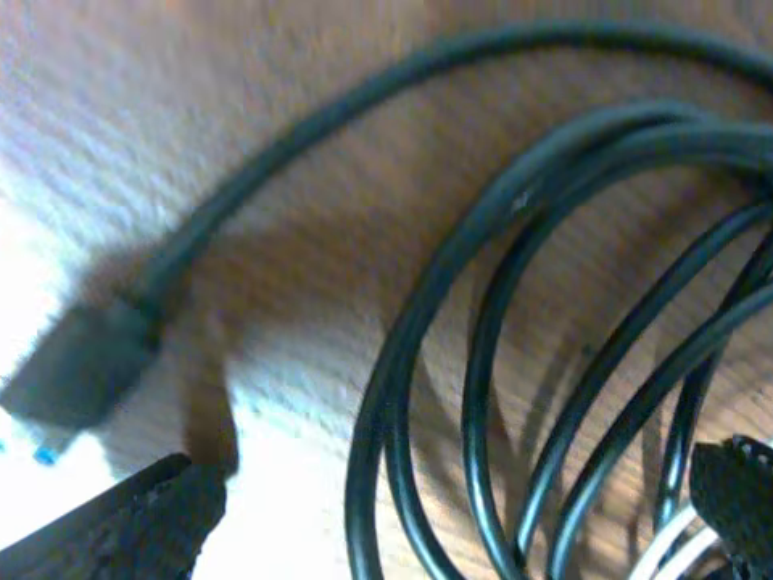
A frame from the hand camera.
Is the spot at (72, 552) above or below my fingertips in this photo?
below
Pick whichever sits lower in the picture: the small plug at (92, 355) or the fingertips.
the fingertips
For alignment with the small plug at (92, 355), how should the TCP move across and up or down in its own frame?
left: 5.8 cm, up: 2.5 cm
